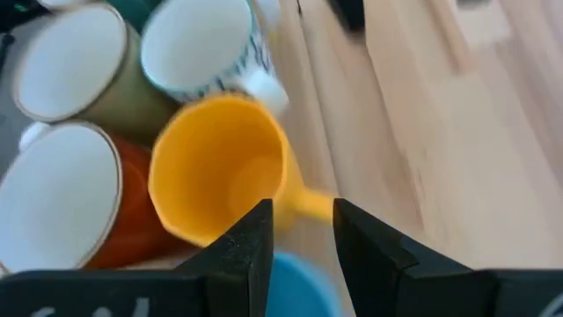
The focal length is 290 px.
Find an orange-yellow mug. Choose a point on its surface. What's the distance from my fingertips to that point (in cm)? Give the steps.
Where the fingertips would meet: pixel (307, 209), depth ≈ 10.9 cm
Orange-yellow mug: pixel (223, 164), depth ≈ 21.5 cm
Forward = object depth − fingertip depth = 21.5 − 10.9 = 10.6 cm
Right of the fingertips ≈ -5.3 cm
Down from the fingertips ≈ -1.6 cm
Straight-line distance = √(forward² + right² + down²) = √(10.6² + (-5.3)² + (-1.6)²) = 12.0 cm
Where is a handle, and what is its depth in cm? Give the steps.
Position in the image: (260, 84)
Edges: (257, 99), (275, 77)
Size in pixels = √((275 − 257)² + (99 − 77)²) = 28 px
Physical size ≈ 1.8 cm
Depth = focal length × physical size / size in pixels = 290 × 1.8 / 28 = 18.6 cm
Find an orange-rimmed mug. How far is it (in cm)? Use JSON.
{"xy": [81, 223], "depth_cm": 14.6}
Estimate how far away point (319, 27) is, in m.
0.34
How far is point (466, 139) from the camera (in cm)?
26.3
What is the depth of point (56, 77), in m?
0.19
